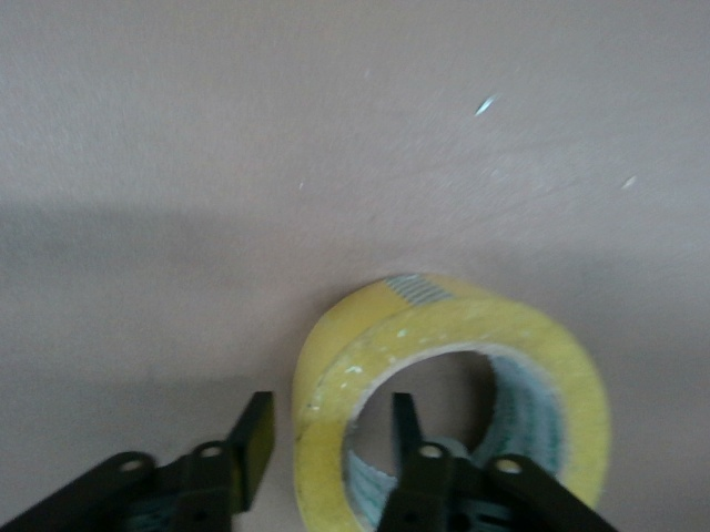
<question>Is the tape left or right of the robot hand?</question>
<answer>right</answer>
<question>Point the gripper at the tape: going by the camera picture, up or down?</question>
<answer>up</answer>
